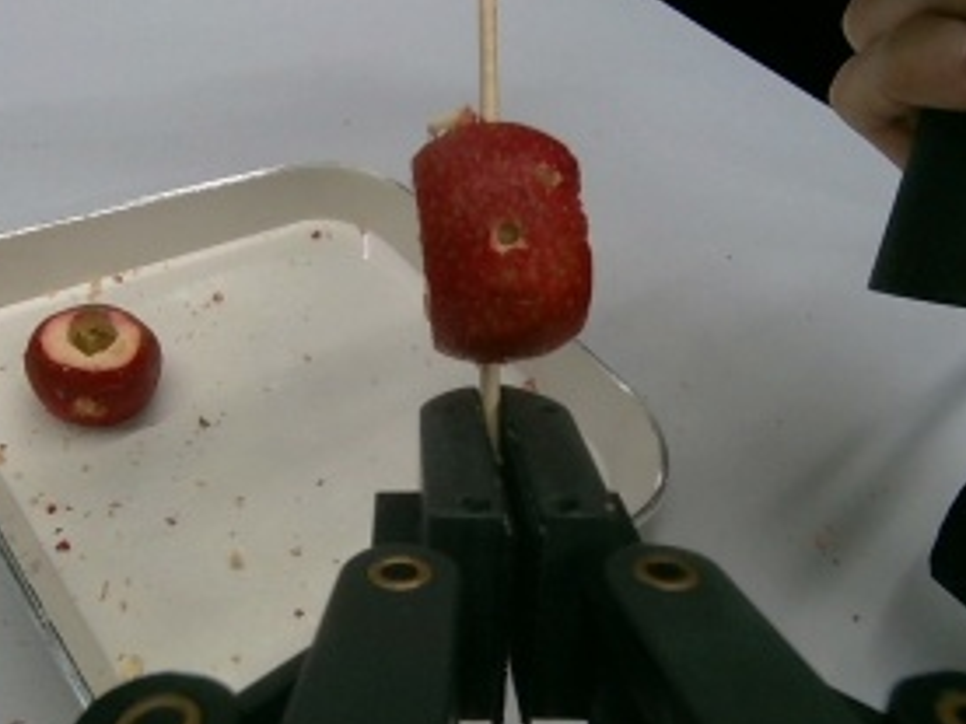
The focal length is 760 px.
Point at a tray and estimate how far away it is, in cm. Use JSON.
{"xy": [180, 522], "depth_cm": 16.8}
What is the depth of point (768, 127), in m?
0.394
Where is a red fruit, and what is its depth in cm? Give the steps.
Position in the image: (92, 362)
Opposite edges: (92, 306), (92, 424)
Span in the image = 424 - 306 = 118 px
Physical span ≈ 2.8 cm
Distance from the camera = focal length × physical span / span in the image = 760 × 2.8 / 118 = 18.0 cm
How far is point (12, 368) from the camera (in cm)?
18.4
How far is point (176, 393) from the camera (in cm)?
19.1
